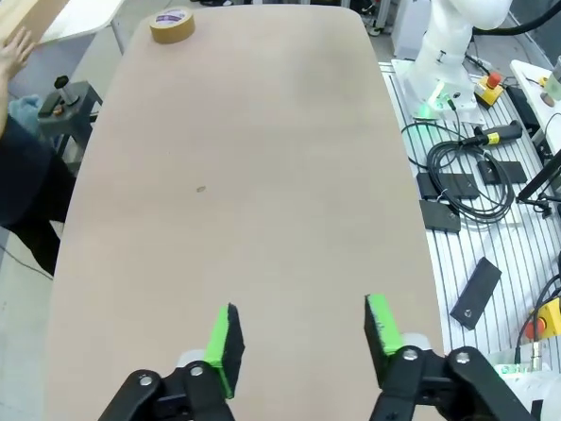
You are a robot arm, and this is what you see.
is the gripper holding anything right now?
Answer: No, there's nothing between its fingers.
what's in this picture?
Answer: A mostly bare tan tabletop seen from above two green-and-black gripper fingers, with a roll of tape at the far end, a white robot base and cables on the right, and part of a person on the left.
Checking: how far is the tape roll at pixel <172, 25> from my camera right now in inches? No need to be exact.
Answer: 27 inches
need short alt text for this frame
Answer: Open robot gripper over a tan table
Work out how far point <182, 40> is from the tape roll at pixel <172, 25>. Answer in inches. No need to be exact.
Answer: 2 inches
